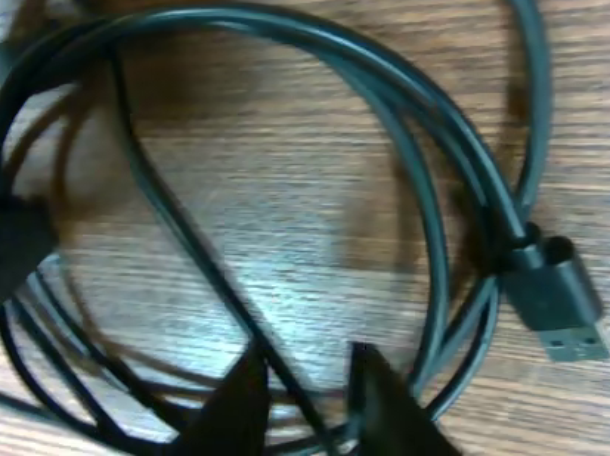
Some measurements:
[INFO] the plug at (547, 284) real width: 15 mm
